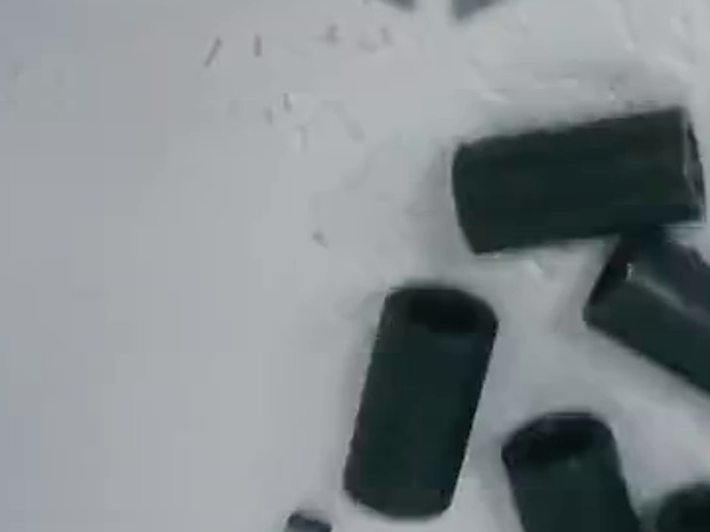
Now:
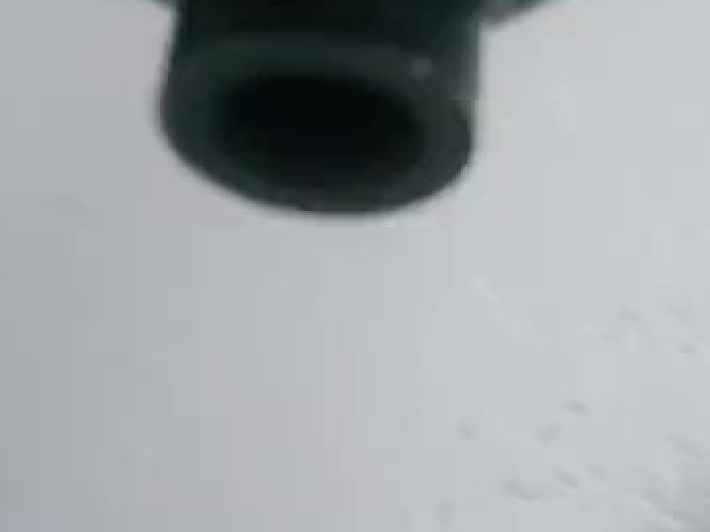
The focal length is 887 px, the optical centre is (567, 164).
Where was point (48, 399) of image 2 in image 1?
out of view
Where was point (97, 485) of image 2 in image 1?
out of view
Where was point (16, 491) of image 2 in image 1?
out of view
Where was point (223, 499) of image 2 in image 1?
out of view
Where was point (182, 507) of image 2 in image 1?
out of view
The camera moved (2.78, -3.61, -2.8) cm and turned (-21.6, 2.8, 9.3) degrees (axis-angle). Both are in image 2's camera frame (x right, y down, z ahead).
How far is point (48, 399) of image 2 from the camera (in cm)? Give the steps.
Match in image 1: out of view, so can't triangulate
Estimated depth ≈ 27.0 cm
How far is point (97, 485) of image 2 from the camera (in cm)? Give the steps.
Match in image 1: out of view, so can't triangulate
Estimated depth ≈ 26.7 cm
